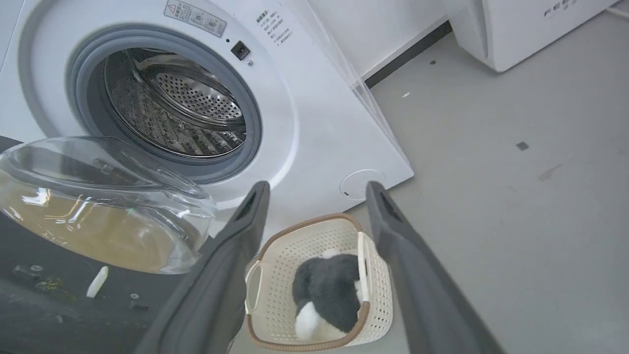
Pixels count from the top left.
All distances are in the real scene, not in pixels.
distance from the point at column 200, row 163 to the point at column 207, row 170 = 0.04 metres
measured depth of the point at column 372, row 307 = 0.39 metres
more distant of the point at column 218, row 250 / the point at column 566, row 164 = the point at column 566, row 164
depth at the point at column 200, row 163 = 0.60 metres
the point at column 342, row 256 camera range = 0.49 metres
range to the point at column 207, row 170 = 0.58 metres
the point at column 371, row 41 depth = 0.81 metres
